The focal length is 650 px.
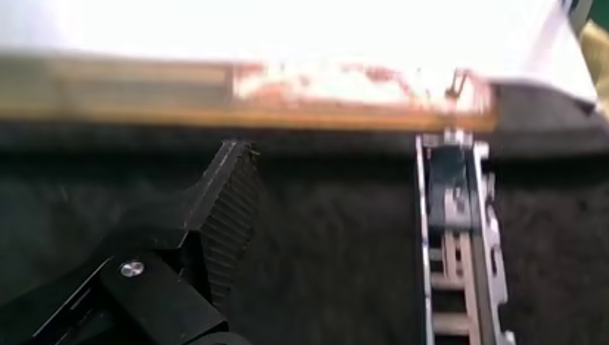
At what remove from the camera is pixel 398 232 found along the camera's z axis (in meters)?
0.29

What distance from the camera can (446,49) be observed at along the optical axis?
41.4 centimetres

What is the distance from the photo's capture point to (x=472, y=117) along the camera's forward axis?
1.113 ft

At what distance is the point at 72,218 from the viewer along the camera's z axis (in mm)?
296

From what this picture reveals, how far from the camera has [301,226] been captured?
0.967 feet

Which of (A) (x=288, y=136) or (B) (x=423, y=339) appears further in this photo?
(A) (x=288, y=136)

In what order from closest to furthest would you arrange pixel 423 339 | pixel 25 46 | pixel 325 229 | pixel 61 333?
pixel 61 333, pixel 423 339, pixel 325 229, pixel 25 46

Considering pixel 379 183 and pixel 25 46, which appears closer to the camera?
pixel 379 183

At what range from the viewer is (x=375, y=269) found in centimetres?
28.2

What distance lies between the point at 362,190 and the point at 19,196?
14.7 centimetres

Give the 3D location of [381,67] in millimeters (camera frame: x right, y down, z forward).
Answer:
(44, -60, 364)

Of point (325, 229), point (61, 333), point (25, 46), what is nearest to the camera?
point (61, 333)

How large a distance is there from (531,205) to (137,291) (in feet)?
0.80

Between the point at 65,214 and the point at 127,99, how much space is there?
0.232 feet

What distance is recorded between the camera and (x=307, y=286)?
0.908ft

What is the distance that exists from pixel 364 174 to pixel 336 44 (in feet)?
0.41

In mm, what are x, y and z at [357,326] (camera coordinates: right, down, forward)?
(22, 62, 265)

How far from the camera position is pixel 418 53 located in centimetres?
40.9

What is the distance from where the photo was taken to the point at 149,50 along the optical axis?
0.39m

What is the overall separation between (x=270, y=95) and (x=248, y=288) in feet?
0.36

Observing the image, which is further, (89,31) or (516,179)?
(89,31)

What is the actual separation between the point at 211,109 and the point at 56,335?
0.24 metres

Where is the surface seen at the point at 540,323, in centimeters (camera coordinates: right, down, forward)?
(10.0, 6.5, 26.6)
